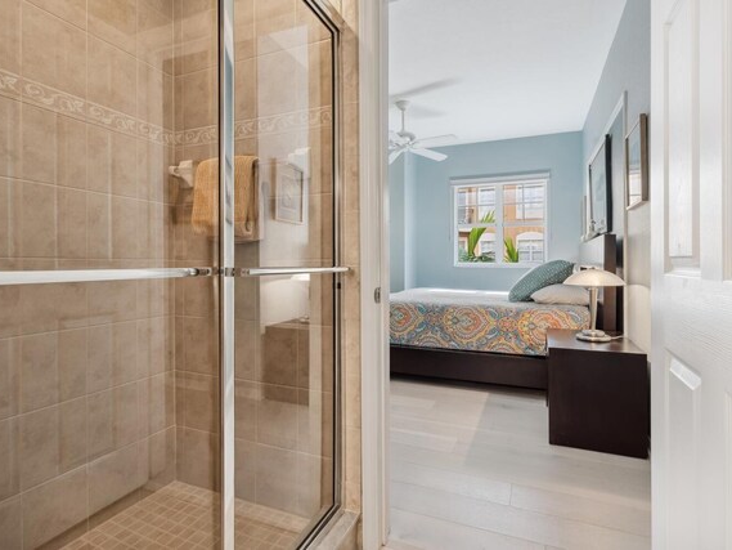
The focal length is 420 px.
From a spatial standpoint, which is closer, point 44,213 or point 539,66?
point 44,213

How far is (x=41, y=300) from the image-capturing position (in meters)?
0.91

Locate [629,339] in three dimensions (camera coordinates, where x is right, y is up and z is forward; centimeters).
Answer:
(161, -39, 254)

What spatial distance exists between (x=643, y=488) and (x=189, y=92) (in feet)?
7.41

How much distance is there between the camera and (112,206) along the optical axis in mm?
1060

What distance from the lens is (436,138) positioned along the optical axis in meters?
4.15

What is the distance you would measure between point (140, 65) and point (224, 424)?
3.09ft

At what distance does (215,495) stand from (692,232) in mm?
1245

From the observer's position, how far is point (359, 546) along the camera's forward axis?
144 cm

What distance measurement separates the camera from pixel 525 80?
3.81 meters

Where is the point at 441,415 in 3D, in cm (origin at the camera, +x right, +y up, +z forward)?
(48, -87, 261)

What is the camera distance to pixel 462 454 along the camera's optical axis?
2.13 metres

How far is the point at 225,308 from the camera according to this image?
40.6 inches

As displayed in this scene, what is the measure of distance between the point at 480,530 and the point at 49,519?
4.41 feet

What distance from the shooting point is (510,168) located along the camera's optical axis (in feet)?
18.6

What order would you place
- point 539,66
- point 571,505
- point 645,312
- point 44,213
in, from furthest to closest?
1. point 539,66
2. point 645,312
3. point 571,505
4. point 44,213

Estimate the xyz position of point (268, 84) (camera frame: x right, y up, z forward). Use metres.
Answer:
(-0.28, 0.55, 1.22)

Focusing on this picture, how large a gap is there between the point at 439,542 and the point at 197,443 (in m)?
0.95

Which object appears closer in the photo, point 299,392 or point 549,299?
point 299,392

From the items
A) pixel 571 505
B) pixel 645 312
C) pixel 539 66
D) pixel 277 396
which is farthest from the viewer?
pixel 539 66

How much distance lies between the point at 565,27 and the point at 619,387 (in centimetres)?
248

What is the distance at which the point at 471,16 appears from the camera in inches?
111
